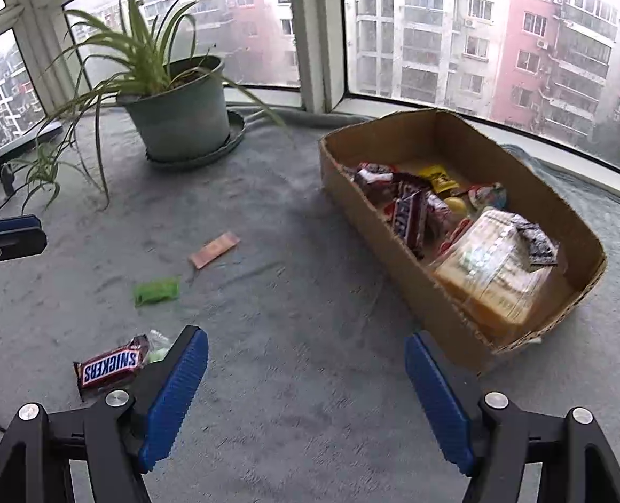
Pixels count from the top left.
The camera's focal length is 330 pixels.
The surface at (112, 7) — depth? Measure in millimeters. 455
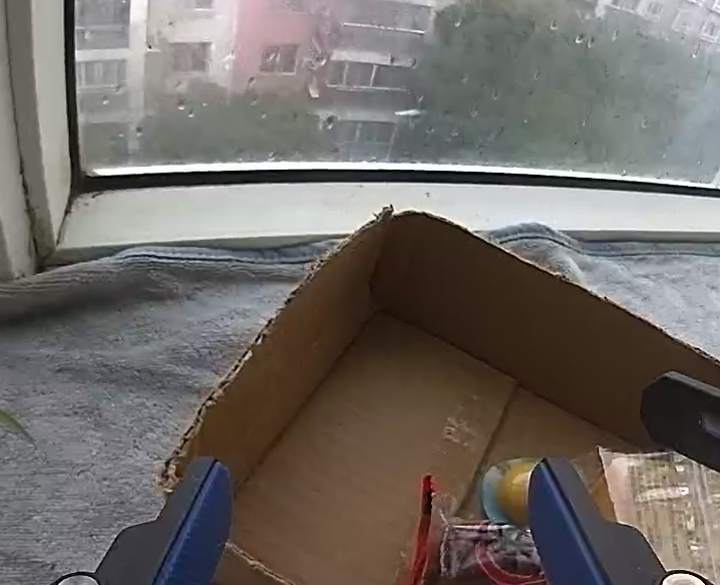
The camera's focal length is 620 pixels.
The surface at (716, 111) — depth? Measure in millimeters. 394
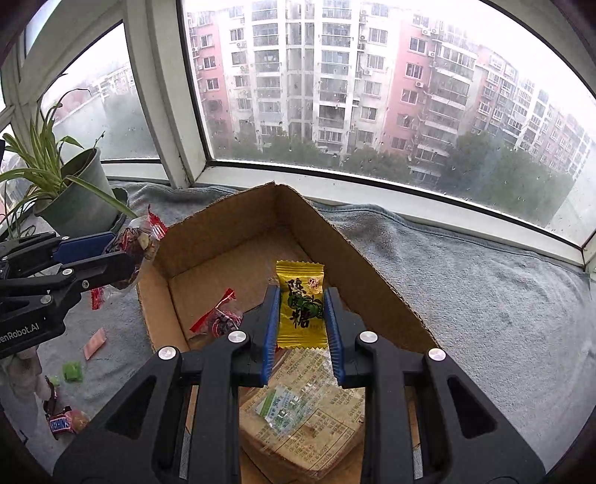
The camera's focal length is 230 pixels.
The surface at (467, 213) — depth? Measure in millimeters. 269
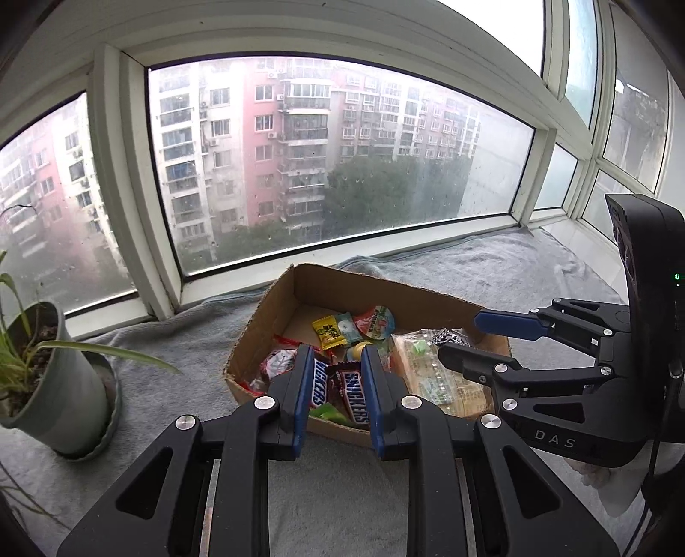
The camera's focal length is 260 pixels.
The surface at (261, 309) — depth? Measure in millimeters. 253
